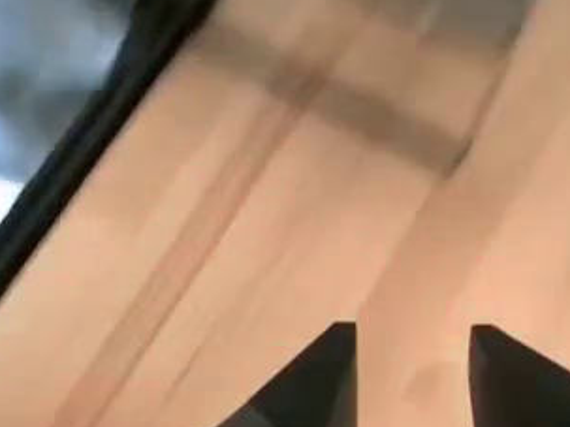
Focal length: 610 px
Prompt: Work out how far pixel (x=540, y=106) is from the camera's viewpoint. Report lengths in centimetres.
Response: About 37.4 centimetres.

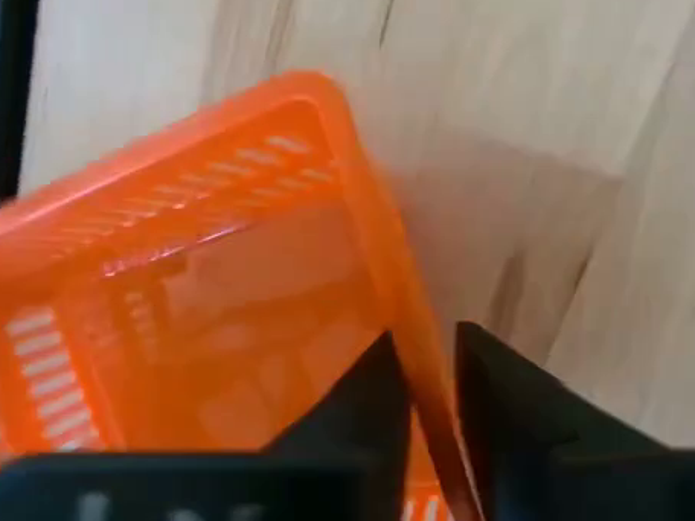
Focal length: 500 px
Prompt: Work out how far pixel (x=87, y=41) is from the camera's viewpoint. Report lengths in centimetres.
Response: About 16.2 centimetres.

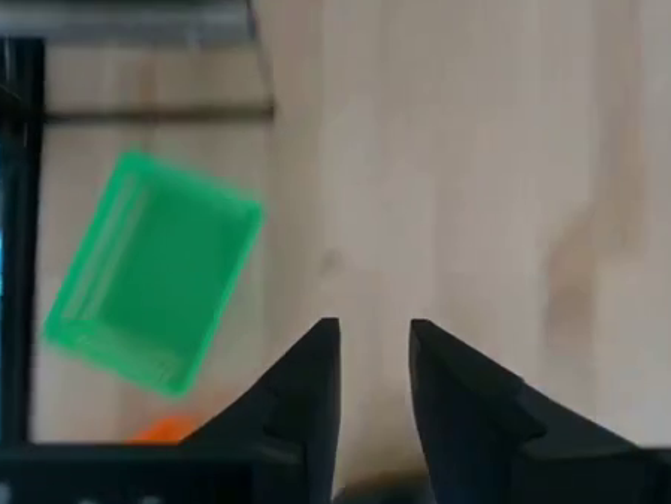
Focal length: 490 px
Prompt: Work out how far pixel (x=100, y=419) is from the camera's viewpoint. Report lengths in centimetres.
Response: About 39.3 centimetres.

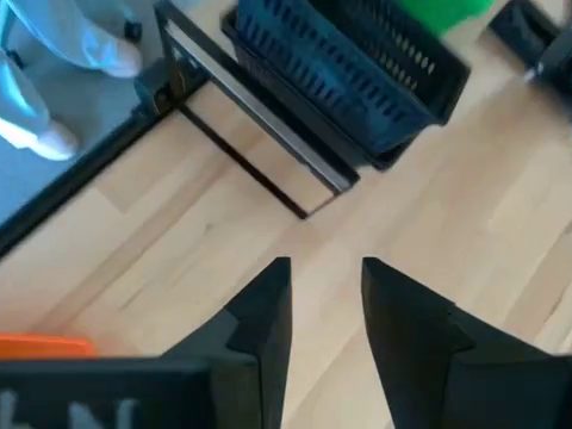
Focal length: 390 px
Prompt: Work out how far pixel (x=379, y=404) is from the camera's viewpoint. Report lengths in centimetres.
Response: About 43.6 centimetres.

